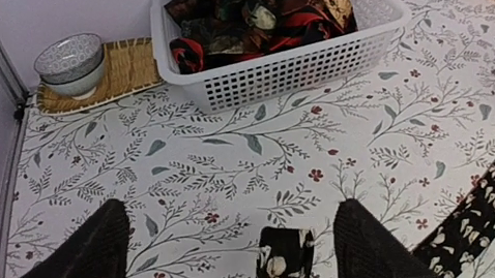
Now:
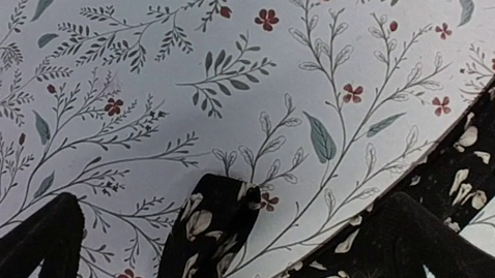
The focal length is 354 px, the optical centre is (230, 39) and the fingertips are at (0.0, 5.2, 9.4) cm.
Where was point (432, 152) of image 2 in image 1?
[416, 249]
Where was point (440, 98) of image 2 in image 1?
[421, 220]
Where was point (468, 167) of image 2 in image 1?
[439, 256]
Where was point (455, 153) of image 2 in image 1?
[430, 248]
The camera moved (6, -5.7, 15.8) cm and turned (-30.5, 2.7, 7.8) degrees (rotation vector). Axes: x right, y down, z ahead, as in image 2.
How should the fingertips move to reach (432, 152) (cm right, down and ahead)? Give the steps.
Same point in image 1: (416, 249)
Lens distortion: too large to triangulate
Depth by eye: about 18.9 cm
Right of the camera: about 12.6 cm
Down from the camera: about 7.1 cm
Offset = (right, down, depth) - fingertips = (12.6, 7.1, 18.9) - (0.0, 5.2, 9.4) = (12.6, 1.9, 9.5) cm
Would closing now pinch that exact spot? no
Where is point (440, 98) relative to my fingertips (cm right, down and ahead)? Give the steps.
Same point in image 1: (421, 220)
Lens distortion: too large to triangulate
Depth by eye: about 20.3 cm
Right of the camera: about 13.8 cm
Down from the camera: about 3.9 cm
Offset = (right, down, depth) - fingertips = (13.8, 3.9, 20.3) - (0.0, 5.2, 9.4) = (13.8, -1.3, 10.9) cm
Would closing now pinch that exact spot? no
